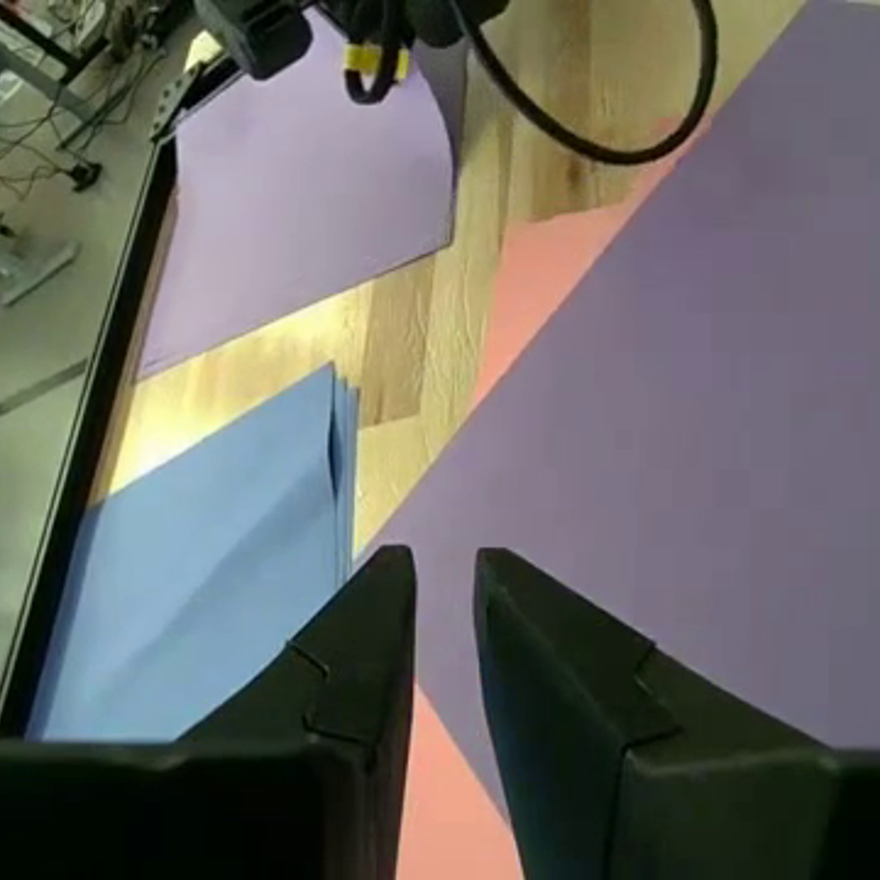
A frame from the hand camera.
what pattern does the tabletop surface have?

wood grain planks

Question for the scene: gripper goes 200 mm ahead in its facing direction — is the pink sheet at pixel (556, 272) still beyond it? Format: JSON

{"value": true}

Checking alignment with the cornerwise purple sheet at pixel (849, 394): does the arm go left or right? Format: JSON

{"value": "right"}

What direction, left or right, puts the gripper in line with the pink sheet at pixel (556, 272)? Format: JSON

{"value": "right"}

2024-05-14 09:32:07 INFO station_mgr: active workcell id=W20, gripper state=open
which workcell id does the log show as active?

The active workcell id is W20.

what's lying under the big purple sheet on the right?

a pink sheet

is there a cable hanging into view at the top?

Yes, a black cable loops down from the top of the view.

